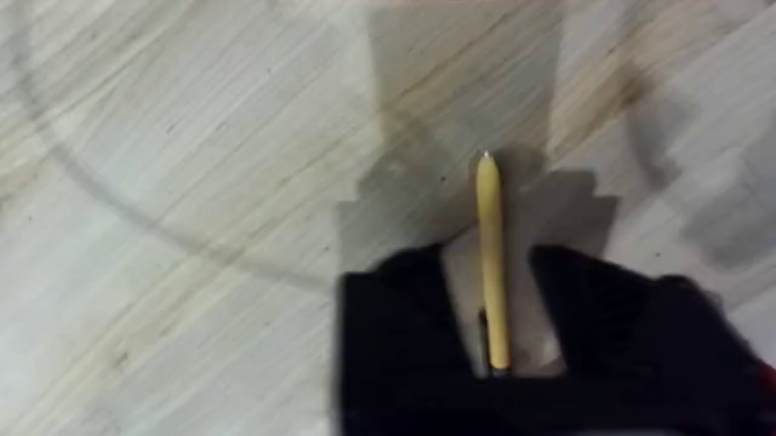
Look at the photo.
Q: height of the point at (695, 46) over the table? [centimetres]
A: Measured up from the table, the point at (695, 46) is at 0 centimetres.
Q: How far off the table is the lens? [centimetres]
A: The lens's height over the table is 18 centimetres.
